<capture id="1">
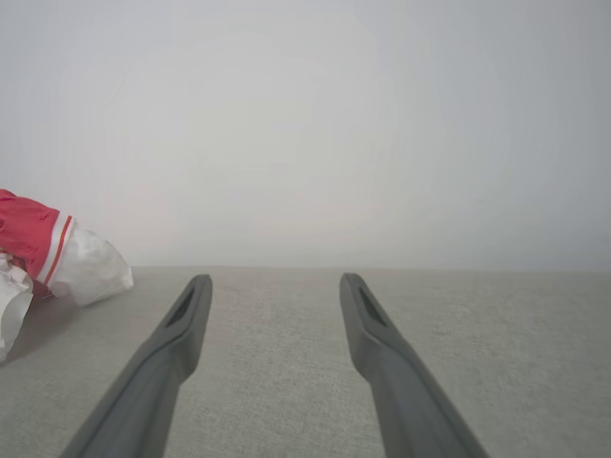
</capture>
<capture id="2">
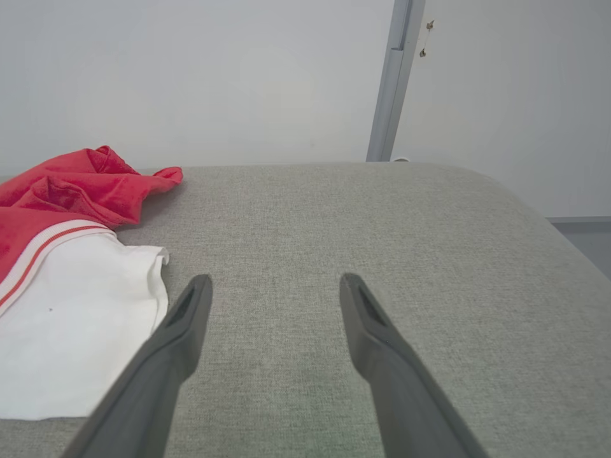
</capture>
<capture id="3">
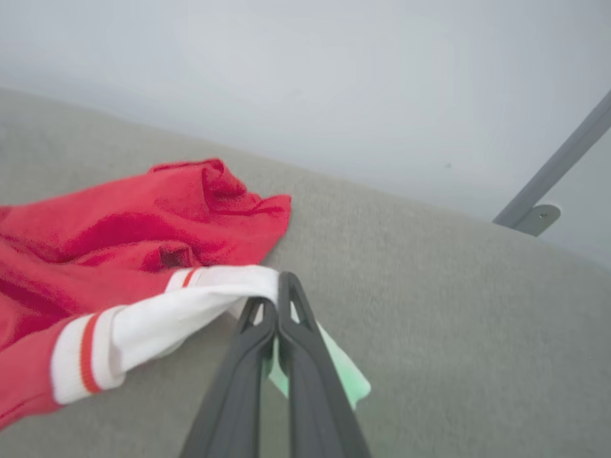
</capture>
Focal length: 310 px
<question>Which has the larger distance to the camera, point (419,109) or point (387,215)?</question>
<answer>point (419,109)</answer>
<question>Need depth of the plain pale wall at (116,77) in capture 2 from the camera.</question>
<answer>42.0 cm</answer>
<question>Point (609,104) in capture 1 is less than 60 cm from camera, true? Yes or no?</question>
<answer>yes</answer>
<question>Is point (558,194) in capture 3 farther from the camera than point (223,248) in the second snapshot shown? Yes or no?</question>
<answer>yes</answer>
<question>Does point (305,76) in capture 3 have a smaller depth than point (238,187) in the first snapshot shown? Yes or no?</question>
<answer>yes</answer>
